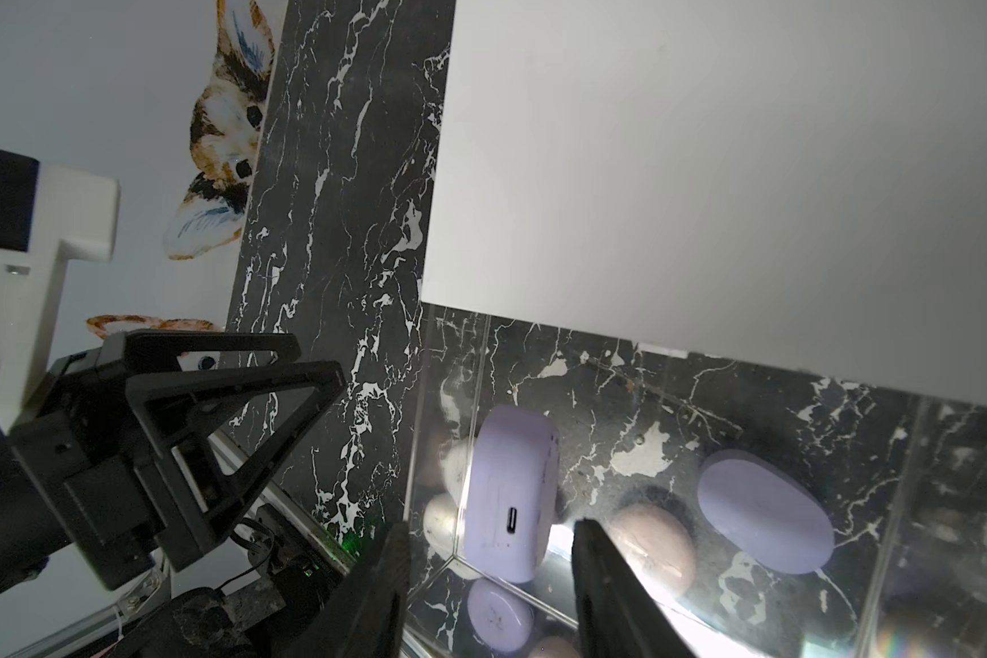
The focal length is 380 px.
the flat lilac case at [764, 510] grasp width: 4.2 cm
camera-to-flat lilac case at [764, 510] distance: 18.8 cm
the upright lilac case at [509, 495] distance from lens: 16.8 cm
